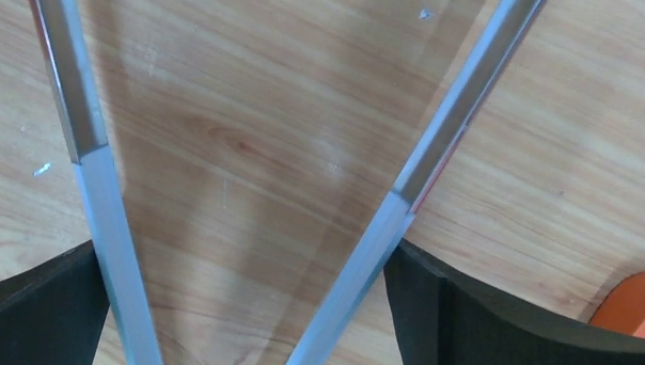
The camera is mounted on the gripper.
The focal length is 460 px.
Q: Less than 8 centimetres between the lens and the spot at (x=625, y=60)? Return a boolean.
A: False
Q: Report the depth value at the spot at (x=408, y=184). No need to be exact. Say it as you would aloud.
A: Fifteen centimetres.
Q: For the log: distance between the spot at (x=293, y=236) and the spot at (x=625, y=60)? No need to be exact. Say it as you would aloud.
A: Twelve centimetres.
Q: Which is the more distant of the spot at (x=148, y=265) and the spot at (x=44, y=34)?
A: The spot at (x=148, y=265).
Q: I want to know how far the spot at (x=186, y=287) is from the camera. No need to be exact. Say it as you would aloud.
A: Fifteen centimetres.
